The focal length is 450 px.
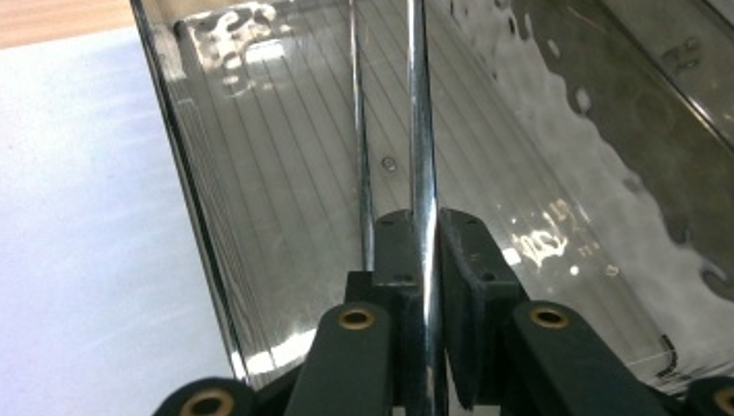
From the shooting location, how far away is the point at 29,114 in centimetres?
21.8

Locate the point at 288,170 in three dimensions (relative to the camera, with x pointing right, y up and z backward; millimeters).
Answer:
(-36, 17, -207)

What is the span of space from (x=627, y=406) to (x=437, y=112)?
0.189 m

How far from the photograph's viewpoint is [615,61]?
15.9 cm

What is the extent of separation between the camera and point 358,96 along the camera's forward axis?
0.229 m

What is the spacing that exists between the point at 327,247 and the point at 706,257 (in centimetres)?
14.0

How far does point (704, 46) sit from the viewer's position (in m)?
0.163

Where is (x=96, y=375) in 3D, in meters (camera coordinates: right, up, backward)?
(-0.097, -0.060, -0.164)

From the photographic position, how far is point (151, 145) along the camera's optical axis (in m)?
0.212

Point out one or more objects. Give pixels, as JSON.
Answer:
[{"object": "thin metal chopstick", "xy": [420, 123]}]

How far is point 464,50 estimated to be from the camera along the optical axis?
0.246 meters

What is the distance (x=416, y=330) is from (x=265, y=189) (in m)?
0.136

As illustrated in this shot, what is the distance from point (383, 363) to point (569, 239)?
0.160m

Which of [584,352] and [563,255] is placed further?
[563,255]

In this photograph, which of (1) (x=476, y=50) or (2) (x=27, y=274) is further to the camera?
(1) (x=476, y=50)

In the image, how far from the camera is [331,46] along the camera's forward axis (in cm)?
24.6

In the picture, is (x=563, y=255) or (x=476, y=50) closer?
(x=563, y=255)

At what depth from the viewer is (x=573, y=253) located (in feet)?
0.628
